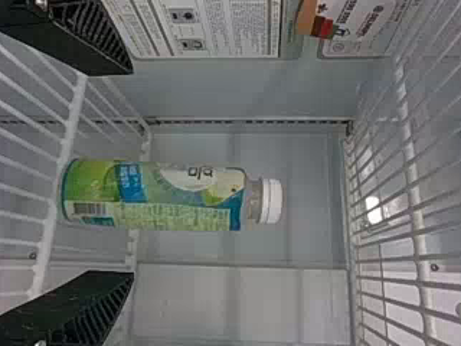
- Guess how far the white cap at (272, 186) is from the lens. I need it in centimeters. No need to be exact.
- approximately 26 cm
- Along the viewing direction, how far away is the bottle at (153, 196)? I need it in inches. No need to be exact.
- approximately 10 in
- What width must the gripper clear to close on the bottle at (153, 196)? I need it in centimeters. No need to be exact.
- approximately 5 cm
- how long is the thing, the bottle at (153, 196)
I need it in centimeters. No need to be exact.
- approximately 18 cm
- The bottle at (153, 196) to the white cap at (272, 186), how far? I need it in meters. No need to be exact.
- approximately 0.10 m
